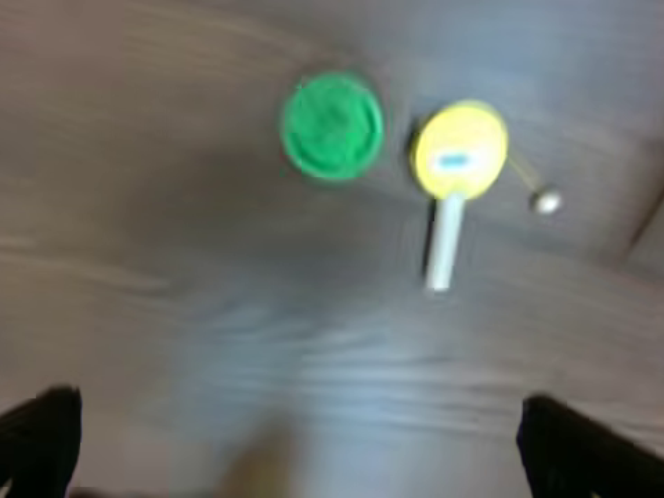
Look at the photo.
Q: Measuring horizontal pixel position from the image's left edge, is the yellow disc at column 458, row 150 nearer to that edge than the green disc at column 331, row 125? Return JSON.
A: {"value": "no"}
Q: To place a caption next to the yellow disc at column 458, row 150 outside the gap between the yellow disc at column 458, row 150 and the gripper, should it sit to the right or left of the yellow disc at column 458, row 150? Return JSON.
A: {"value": "right"}
